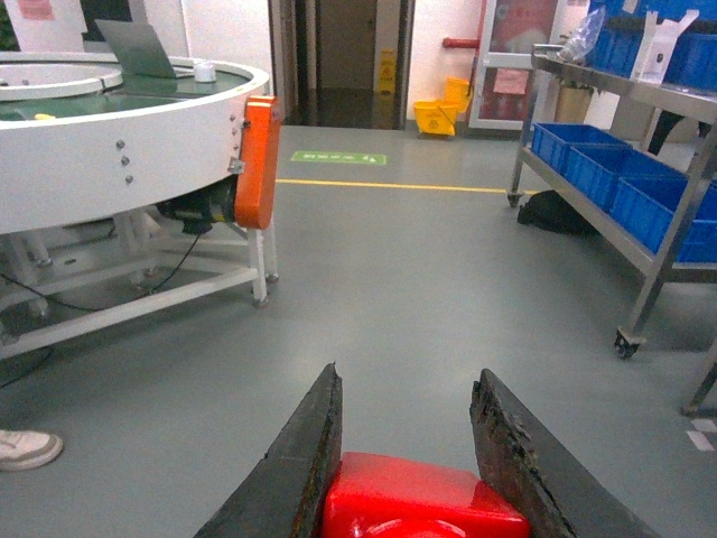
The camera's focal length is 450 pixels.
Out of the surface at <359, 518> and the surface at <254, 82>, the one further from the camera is the surface at <254, 82>.
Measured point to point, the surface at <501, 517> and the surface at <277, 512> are 42 millimetres apart.
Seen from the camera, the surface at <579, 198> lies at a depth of 2015 millimetres.
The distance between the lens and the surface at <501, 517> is 80 millimetres.
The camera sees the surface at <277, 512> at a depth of 62 millimetres.
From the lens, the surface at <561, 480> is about 68 millimetres away.
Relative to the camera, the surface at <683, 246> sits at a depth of 1478 millimetres.
